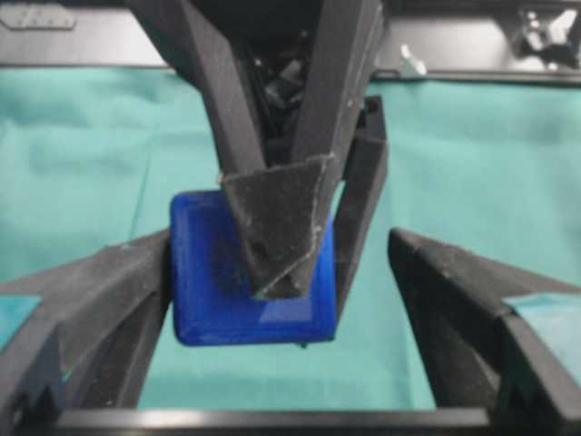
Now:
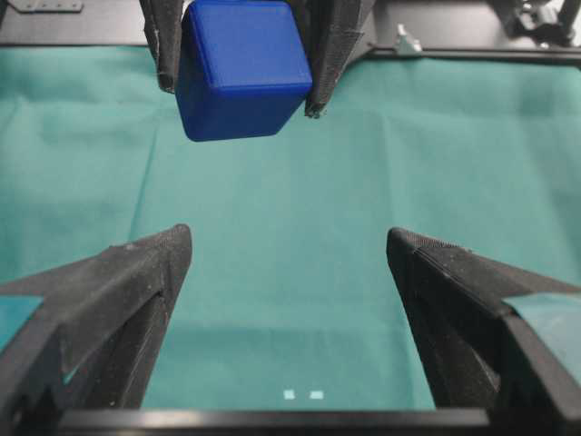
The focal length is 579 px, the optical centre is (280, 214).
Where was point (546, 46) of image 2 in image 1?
[555, 68]
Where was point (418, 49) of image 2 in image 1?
[423, 71]
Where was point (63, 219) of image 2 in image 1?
[50, 254]
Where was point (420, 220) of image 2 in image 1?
hidden
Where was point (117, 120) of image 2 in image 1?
[109, 146]
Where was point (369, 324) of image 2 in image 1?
[373, 372]
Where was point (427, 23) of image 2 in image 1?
[431, 42]
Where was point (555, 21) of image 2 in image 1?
[563, 41]
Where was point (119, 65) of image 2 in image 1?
[112, 88]
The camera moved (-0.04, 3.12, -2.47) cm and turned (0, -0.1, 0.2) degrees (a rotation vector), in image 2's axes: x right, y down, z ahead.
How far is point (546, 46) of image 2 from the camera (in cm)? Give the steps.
Match in image 1: (555, 68)
Lens distortion: small
Corrected for the turn = (555, 68) rotated by (0, 0.1, -0.2) degrees = (556, 67)
Disparity in y = 67 − 46 = 21 px
Pixels from centre = 67 − 214 = -147 px
Depth = (focal length × move down − pixels from centre × move ahead) ÷ disparity = (579 × 3.12 − (-147) × (-2.47)) ÷ 21 = (1806.48 − 363.09) ÷ 21 = 1443.39 ÷ 21 = 68.7 cm
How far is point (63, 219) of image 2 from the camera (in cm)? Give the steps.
Match in image 1: (50, 254)
Lens distortion: small
Corrected for the turn = (50, 254) rotated by (0, 0.1, -0.2) degrees = (51, 255)
Disparity in y = 255 − 219 = 36 px
Pixels from centre = 255 − 214 = 41 px
Depth = (focal length × move down − pixels from centre × move ahead) ÷ disparity = (579 × 3.12 − 41 × (-2.47)) ÷ 36 = (1806.48 − (-101.27)) ÷ 36 = 1907.75 ÷ 36 = 53.0 cm
